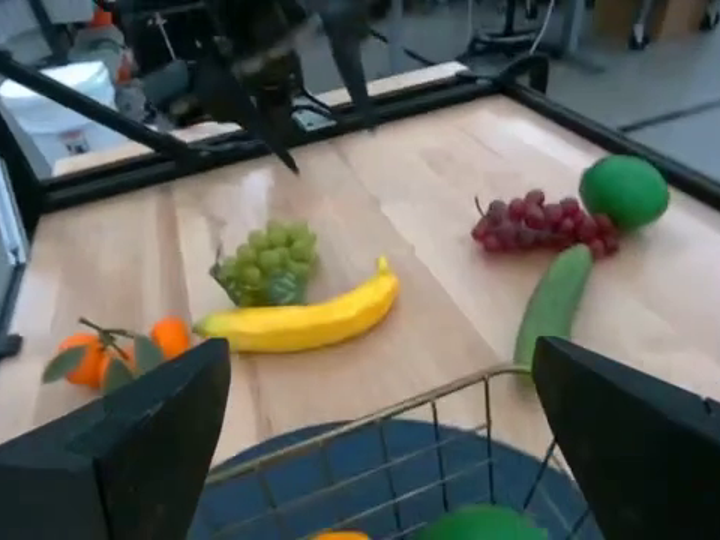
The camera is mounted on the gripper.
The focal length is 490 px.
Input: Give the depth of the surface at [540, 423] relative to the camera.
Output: 35 centimetres
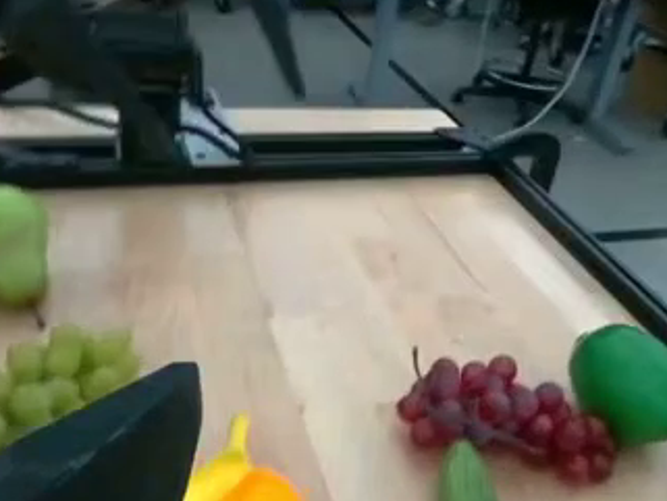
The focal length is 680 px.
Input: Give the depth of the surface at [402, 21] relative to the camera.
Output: 442 centimetres
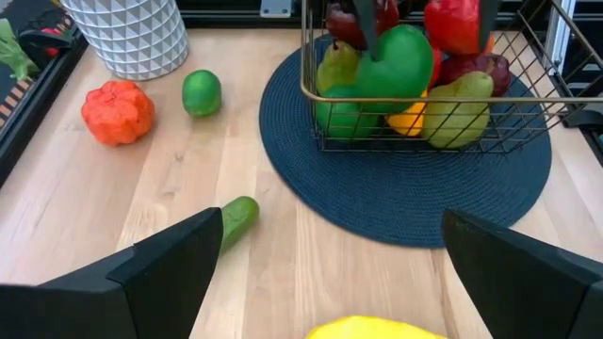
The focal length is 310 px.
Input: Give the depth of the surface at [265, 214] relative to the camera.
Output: 34 centimetres
